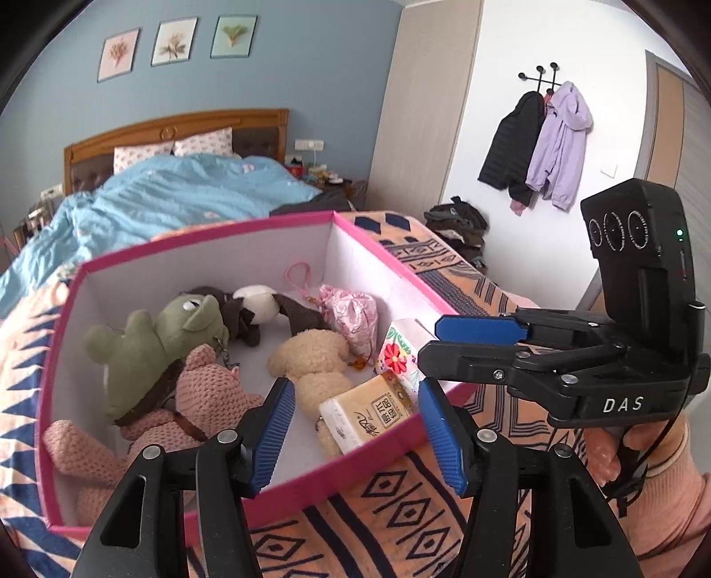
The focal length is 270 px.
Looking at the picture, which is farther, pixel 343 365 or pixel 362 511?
pixel 343 365

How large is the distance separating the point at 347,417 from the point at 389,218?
0.509 meters

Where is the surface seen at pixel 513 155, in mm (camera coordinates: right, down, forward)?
(843, -850, 1117)

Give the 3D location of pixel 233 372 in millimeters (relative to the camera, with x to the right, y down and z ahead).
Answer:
(-86, 41, 175)

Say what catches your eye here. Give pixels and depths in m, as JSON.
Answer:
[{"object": "box", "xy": [369, 266], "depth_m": 0.273}]

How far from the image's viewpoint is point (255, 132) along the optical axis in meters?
1.545

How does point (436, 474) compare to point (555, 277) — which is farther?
point (555, 277)

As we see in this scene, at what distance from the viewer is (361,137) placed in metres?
2.036

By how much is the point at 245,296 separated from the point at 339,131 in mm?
2248

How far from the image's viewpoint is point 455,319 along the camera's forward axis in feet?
0.536

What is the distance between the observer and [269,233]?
0.273 meters

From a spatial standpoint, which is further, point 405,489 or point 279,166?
point 279,166

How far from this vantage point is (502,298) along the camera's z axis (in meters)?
0.434

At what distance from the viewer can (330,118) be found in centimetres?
180.4

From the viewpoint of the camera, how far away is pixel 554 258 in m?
1.187

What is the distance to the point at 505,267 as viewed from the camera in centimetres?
148.2

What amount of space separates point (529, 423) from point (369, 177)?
8.197 ft

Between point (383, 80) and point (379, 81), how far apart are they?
4.4 centimetres
